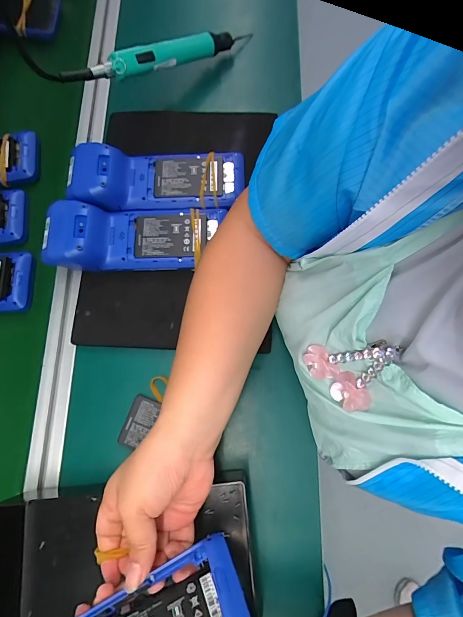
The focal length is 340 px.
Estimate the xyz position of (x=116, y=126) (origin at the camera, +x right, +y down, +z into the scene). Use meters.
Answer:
(-0.184, -0.292, 0.540)

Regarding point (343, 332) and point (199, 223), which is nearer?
point (343, 332)

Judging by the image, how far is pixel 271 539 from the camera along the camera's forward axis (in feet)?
1.212

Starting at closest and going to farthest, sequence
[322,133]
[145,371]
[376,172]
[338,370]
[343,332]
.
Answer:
[376,172]
[322,133]
[343,332]
[338,370]
[145,371]

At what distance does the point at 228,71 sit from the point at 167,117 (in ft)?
0.467

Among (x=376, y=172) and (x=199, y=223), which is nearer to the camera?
(x=376, y=172)

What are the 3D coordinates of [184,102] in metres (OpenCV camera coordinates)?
(-0.076, -0.335, 0.549)

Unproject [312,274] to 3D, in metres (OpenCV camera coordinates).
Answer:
(0.072, -0.030, 0.300)

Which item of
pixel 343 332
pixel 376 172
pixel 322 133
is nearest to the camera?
pixel 376 172

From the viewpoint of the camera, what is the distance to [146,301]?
0.429m

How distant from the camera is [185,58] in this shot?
1.584 ft

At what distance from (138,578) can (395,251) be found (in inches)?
12.03

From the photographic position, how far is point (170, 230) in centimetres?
42.8

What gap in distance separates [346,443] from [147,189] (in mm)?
380

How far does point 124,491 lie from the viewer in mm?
268

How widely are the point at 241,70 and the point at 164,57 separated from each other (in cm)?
16.4

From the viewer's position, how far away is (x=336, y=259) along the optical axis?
10.41 inches

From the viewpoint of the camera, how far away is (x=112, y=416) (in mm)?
413

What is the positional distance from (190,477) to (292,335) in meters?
0.162

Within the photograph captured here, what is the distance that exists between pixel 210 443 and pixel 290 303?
0.491ft

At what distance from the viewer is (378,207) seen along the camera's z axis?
211 mm

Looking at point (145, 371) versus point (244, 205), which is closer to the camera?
point (244, 205)

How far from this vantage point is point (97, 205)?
1.386 feet
